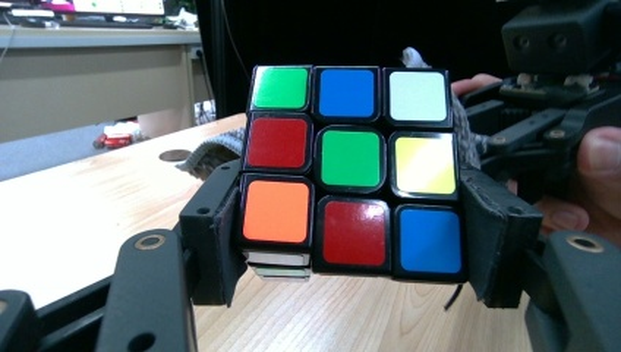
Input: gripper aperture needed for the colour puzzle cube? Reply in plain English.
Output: The estimated width of the colour puzzle cube is 2.4 in.
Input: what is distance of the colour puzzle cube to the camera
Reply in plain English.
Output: The distance from the camera to the colour puzzle cube is 3.3 in.
